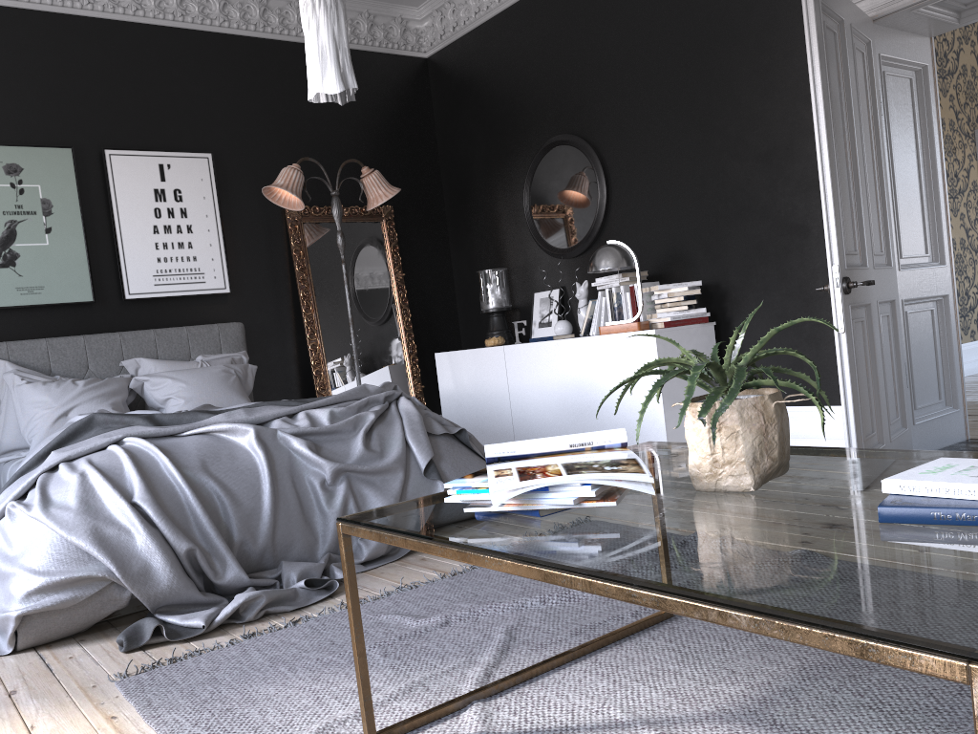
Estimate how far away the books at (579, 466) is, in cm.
179.1
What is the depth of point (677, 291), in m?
5.397
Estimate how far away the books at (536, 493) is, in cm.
182.6
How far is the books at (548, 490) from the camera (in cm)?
184.4
